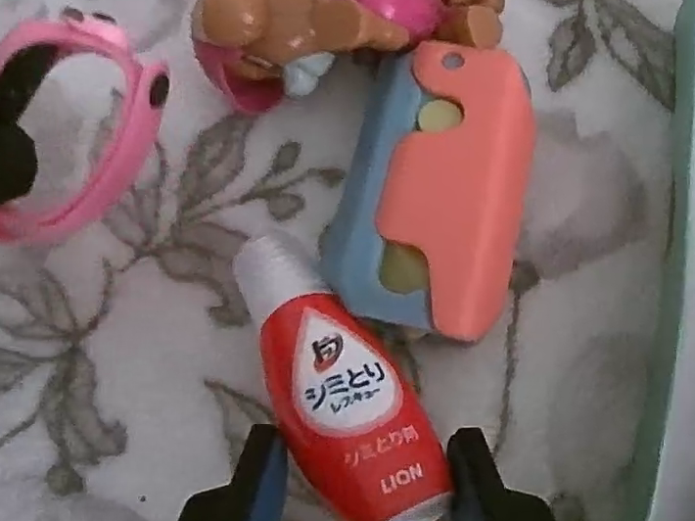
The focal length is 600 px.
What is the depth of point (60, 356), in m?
0.157
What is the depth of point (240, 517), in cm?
8.4
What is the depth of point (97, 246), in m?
0.163
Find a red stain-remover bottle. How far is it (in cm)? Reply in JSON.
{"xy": [361, 440], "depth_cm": 10.7}
